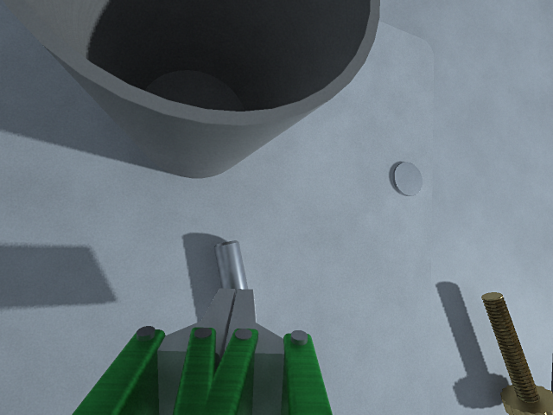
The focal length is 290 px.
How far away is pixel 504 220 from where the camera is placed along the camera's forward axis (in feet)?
0.720

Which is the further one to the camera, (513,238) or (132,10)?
(513,238)

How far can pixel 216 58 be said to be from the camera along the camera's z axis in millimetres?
147

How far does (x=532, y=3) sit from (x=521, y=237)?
229mm

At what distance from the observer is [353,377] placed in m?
0.162

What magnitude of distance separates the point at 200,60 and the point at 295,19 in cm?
6.4

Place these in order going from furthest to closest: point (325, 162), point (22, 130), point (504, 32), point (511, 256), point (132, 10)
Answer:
point (504, 32)
point (511, 256)
point (325, 162)
point (22, 130)
point (132, 10)

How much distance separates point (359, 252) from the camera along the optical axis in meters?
0.175

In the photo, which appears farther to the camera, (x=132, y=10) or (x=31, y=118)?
(x=31, y=118)

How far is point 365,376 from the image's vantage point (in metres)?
0.165

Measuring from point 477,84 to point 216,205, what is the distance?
231 mm

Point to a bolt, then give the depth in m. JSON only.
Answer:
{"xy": [516, 364], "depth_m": 0.179}

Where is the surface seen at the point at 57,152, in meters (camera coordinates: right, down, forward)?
(-0.101, -0.025, 0.134)

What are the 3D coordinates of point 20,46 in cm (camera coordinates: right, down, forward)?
(-12.0, -7.5, 13.6)

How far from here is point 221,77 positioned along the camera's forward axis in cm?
15.8

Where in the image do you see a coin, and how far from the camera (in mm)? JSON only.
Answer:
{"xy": [407, 179], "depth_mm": 193}

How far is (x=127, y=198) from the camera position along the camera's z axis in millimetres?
140

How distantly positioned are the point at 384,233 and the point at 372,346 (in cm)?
6.7

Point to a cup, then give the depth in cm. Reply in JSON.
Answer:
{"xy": [205, 67], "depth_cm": 15.4}

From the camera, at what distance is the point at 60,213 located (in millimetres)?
131
